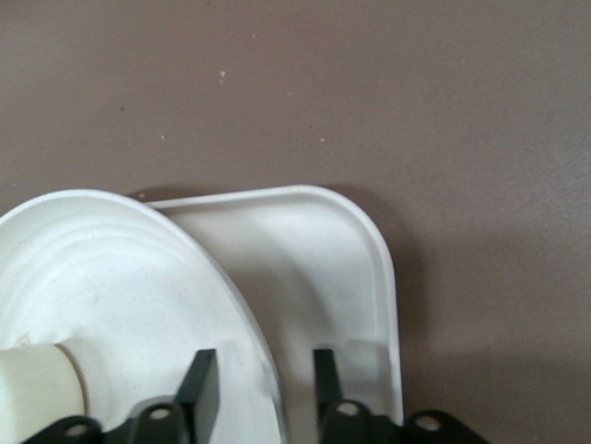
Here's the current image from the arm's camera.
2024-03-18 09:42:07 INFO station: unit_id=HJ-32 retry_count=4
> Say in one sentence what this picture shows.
A round white dish holding a pale, cylinder-like object overlaps a white tray with rounded corners on a brown surface, with black gripper fingers at the bottom edge.
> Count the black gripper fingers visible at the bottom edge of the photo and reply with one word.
Two
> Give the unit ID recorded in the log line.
The unit ID is HJ-32.
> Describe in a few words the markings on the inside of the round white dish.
Faint concentric curved ridges
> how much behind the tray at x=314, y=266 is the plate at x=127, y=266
2.6 cm
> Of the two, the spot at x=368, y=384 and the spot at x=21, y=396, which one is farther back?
the spot at x=21, y=396
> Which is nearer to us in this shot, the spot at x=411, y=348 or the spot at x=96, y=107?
the spot at x=411, y=348
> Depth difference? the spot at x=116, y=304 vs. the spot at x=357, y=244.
3.6 cm
